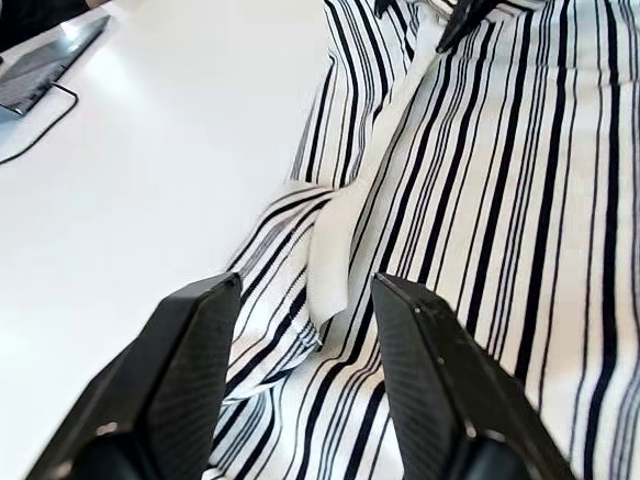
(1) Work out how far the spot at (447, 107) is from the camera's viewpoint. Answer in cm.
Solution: ~21.9 cm
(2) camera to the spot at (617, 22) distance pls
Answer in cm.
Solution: ~21.2 cm
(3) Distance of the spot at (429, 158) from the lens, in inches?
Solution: ~8.0 in
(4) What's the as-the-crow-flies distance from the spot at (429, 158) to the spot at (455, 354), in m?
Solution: ~0.163 m
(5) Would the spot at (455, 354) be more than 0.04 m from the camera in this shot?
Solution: yes
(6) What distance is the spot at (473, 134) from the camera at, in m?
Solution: ~0.203 m
